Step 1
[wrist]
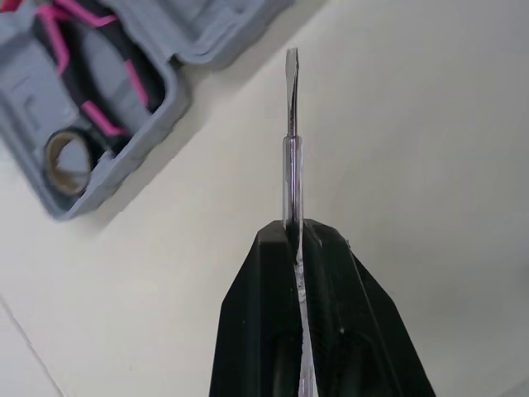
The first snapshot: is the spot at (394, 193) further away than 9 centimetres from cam Yes.
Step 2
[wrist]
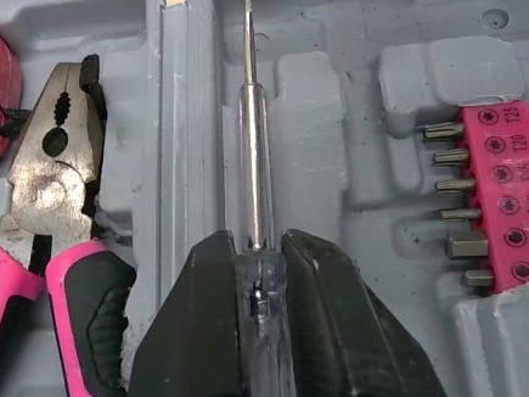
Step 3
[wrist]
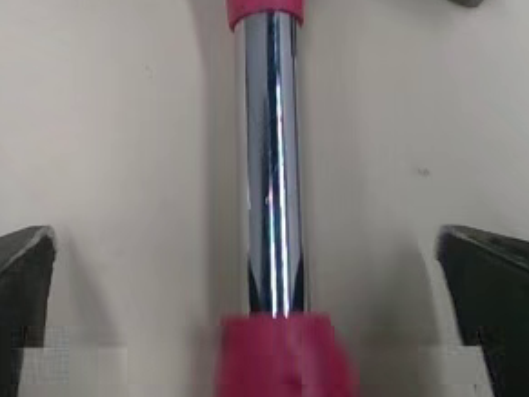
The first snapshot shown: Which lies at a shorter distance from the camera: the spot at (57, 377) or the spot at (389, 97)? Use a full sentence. The nearer to the camera, of the spot at (57, 377) and the spot at (389, 97), is the spot at (389, 97).
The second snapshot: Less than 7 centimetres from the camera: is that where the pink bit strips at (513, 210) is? No.
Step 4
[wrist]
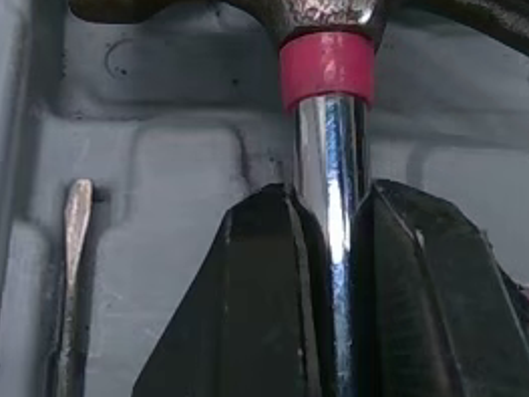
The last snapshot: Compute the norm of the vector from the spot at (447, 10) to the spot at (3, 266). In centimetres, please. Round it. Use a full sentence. The spot at (447, 10) and the spot at (3, 266) are 7 centimetres apart.
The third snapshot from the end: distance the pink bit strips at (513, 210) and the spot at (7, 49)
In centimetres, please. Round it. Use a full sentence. The direct distance between the pink bit strips at (513, 210) and the spot at (7, 49) works out to 16 centimetres.
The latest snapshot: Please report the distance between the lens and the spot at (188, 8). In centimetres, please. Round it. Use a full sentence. The spot at (188, 8) has a depth from the camera of 12 centimetres.
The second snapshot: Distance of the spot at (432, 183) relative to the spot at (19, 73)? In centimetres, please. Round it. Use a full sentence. Taking depth into account, the spot at (19, 73) and the spot at (432, 183) are 13 centimetres apart.
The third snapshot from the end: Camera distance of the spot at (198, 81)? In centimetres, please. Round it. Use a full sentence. Along the camera's viewing axis, the spot at (198, 81) is 13 centimetres out.
